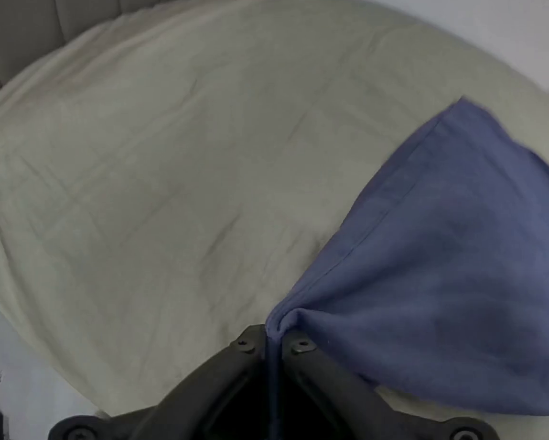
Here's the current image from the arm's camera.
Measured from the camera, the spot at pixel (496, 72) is 521 mm away.
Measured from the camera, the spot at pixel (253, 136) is 227 mm away.
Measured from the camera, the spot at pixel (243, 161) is 209 mm away.
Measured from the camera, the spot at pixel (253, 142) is 222 mm away.
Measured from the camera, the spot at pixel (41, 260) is 142 mm away.
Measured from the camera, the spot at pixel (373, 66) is 345 mm away.
